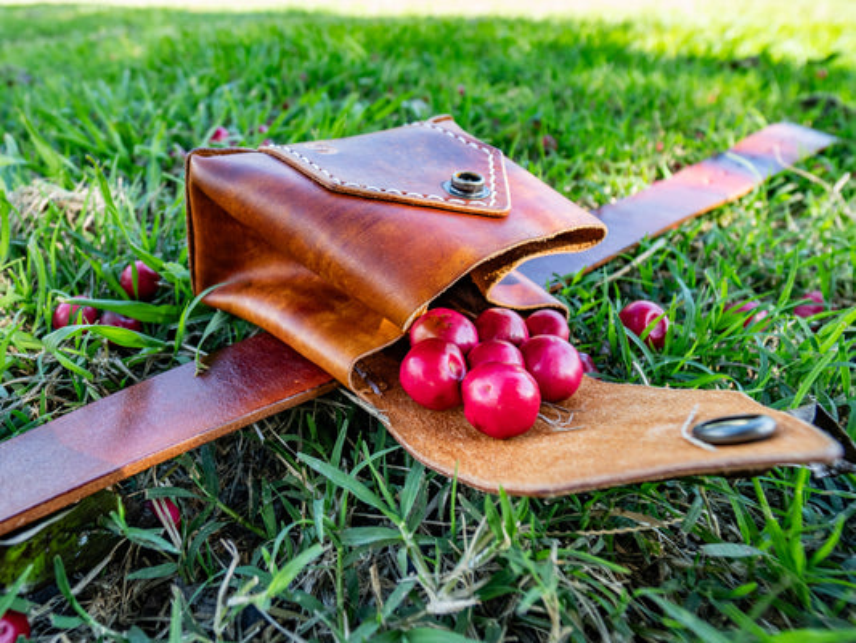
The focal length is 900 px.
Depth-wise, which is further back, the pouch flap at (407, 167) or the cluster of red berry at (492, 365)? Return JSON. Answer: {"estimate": "pouch flap"}
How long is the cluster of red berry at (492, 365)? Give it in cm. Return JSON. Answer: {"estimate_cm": 5.2}
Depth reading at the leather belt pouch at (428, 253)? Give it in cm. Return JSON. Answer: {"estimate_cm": 24.5}
